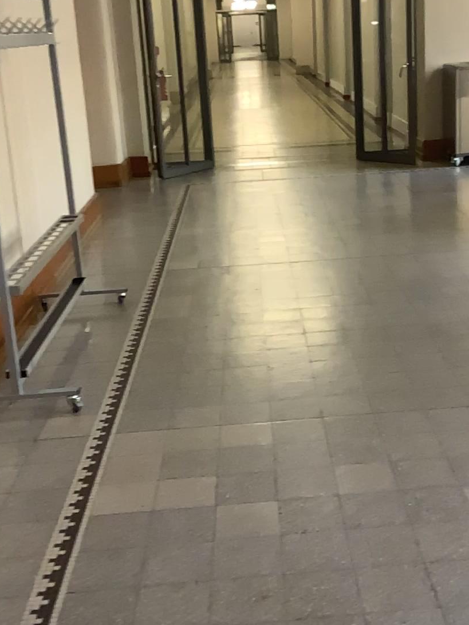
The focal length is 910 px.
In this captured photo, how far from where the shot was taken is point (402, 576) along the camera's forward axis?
100 inches

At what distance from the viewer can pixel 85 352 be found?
174 inches

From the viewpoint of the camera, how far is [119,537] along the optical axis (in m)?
2.87

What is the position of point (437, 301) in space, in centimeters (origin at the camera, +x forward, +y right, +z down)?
(476, 107, -6)

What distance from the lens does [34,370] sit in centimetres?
422

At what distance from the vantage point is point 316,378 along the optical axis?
3957 mm

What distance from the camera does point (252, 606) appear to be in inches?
98.0

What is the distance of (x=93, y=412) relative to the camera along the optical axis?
377 centimetres

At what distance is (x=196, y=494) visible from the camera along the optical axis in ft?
10.1

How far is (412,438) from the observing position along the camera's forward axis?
131 inches

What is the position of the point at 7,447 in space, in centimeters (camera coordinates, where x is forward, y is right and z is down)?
(351, -84, 49)
